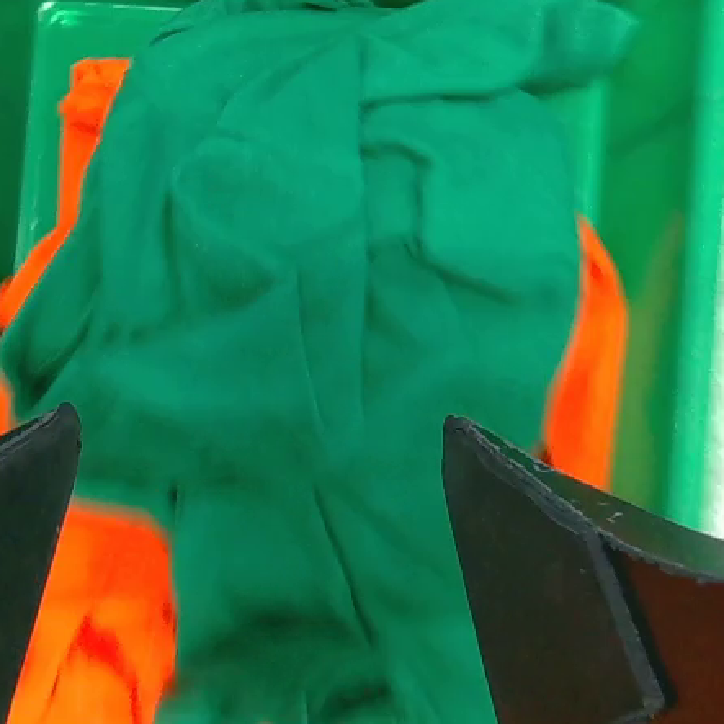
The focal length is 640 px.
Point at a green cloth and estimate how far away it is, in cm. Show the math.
Pixel: (321, 259)
Edges: (31, 296), (547, 393)
Apparent span = √((547 − 31)² + (393 − 296)²) = 525 px
Real span ≈ 16.3 cm
Distance = focal length × real span / apparent span = 640 × 16.3 / 525 = 19.9 cm
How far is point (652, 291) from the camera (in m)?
0.196
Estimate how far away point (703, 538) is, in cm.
8.1
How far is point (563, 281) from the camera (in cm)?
20.0
